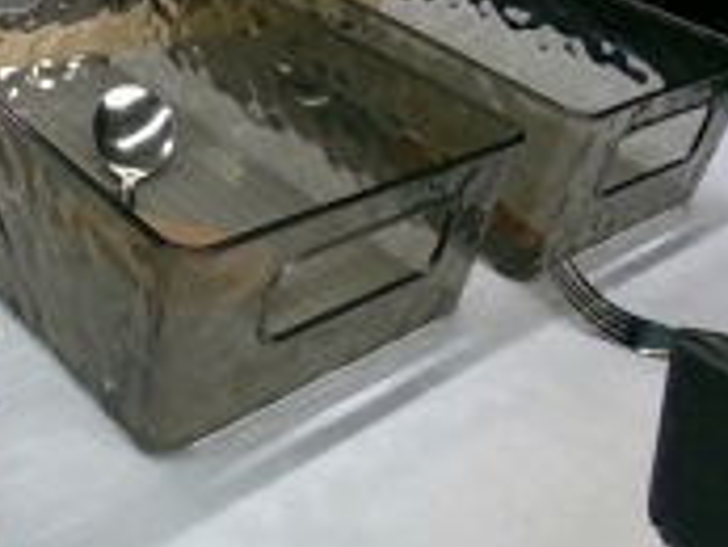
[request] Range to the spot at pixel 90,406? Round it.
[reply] ~0.28m
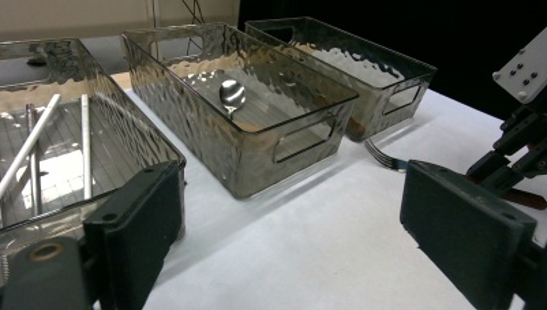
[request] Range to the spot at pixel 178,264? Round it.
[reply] ~0.22m
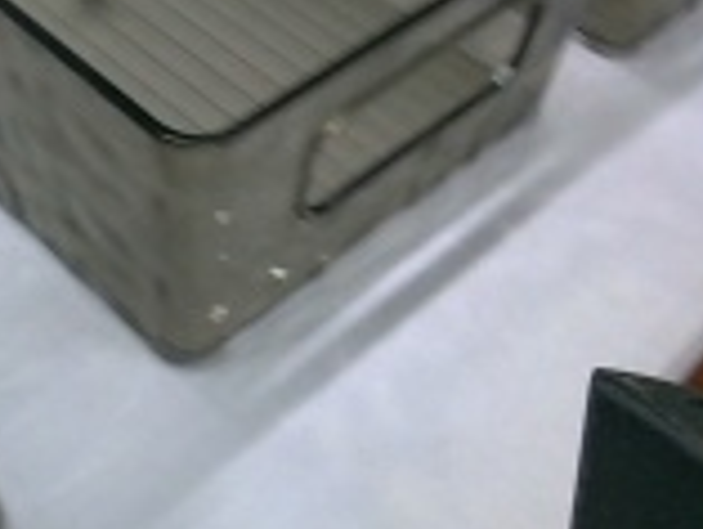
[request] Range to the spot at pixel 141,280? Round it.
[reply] ~0.22m
